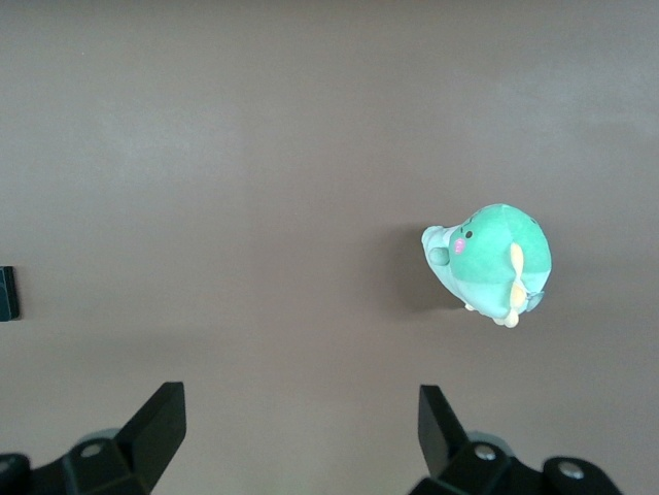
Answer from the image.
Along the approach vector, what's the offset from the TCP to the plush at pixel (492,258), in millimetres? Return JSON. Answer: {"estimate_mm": 245}
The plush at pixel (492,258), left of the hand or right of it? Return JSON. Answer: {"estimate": "right"}
